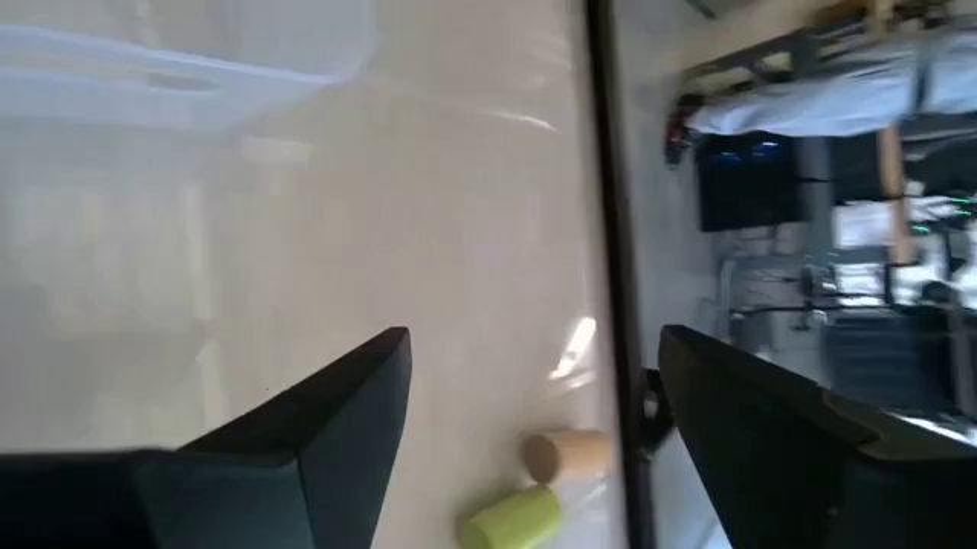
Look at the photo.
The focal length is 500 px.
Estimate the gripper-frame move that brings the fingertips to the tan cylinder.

Right: 3.8cm, down: 15.7cm and forward: 15.2cm.

